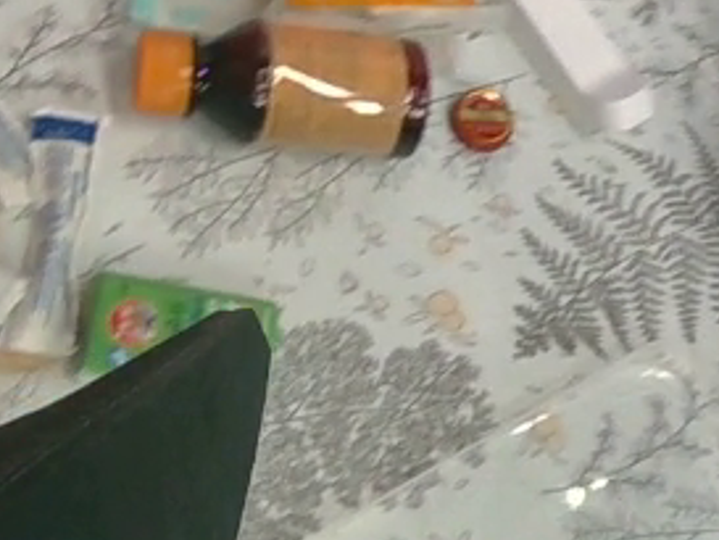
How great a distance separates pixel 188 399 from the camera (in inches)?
5.10

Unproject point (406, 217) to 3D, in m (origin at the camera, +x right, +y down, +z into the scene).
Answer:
(0.020, -0.020, 0.442)

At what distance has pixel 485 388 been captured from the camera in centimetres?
42.9

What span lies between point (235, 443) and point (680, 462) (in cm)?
33.3

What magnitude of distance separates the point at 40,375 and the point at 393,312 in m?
0.12

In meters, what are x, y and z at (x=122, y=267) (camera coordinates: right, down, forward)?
(-0.076, -0.002, 0.406)

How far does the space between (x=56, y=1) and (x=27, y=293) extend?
11.2cm

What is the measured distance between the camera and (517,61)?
1.581 ft

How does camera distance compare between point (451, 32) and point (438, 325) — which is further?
point (451, 32)

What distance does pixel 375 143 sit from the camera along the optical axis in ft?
1.36

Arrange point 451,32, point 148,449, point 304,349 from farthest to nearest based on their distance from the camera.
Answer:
1. point 451,32
2. point 304,349
3. point 148,449

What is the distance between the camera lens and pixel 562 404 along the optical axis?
0.44 metres

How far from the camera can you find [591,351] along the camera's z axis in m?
0.45

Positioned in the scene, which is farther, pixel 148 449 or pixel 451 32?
pixel 451 32

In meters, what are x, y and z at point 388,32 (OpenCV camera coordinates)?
(0.012, -0.089, 0.428)

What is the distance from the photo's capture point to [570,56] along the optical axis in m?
0.47

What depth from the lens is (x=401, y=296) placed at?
43.2 centimetres

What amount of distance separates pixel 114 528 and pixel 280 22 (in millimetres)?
323

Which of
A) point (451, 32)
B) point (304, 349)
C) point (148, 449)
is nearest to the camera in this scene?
point (148, 449)

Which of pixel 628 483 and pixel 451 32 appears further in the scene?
pixel 451 32

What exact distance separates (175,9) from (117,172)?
6.9 cm

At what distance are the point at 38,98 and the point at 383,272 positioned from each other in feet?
0.44

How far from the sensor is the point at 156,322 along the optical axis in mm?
384
